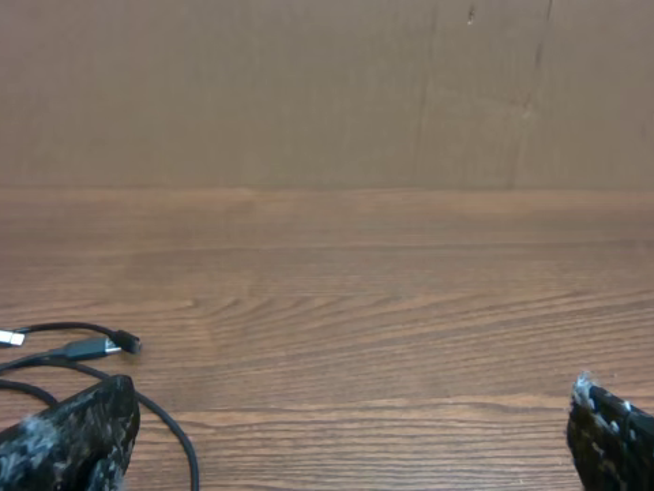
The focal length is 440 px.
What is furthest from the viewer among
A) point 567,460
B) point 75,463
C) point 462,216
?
point 462,216

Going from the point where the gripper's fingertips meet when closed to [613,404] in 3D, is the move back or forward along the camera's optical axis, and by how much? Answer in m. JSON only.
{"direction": "back", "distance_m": 0.018}

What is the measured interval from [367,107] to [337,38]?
9.0 centimetres

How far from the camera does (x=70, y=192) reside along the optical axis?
1.960 ft

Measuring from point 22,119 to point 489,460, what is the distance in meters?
0.637

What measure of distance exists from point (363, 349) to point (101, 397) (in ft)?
0.902

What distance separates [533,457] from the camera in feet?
0.864

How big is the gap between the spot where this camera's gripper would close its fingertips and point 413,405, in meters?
0.225

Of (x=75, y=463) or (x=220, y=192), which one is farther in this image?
(x=220, y=192)

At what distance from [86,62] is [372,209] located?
1.261 feet

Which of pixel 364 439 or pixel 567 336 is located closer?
pixel 364 439

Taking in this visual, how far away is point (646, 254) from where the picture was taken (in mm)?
473

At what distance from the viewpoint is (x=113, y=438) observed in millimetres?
90

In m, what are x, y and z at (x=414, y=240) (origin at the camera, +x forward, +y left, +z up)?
(0.495, -0.100, 0.005)

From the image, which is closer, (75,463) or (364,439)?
(75,463)

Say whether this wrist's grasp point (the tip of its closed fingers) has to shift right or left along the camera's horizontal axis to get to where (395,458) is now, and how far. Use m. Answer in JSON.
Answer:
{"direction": "right", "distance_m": 0.036}

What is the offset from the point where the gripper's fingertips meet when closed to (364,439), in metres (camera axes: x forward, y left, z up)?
(0.182, -0.018, -0.089)

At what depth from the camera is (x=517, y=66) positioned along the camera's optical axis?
557mm

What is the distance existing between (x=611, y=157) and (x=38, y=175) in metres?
0.800

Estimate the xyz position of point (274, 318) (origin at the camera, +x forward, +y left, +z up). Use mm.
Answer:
(379, 43, -62)

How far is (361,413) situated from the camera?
0.293 meters

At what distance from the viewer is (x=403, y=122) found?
0.589 meters

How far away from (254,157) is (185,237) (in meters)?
0.165

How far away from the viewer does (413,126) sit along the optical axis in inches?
23.29

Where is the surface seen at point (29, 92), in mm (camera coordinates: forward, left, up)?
(558, 358, 186)

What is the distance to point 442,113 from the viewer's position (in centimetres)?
58.5

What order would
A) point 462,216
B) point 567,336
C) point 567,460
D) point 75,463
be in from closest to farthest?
point 75,463, point 567,460, point 567,336, point 462,216
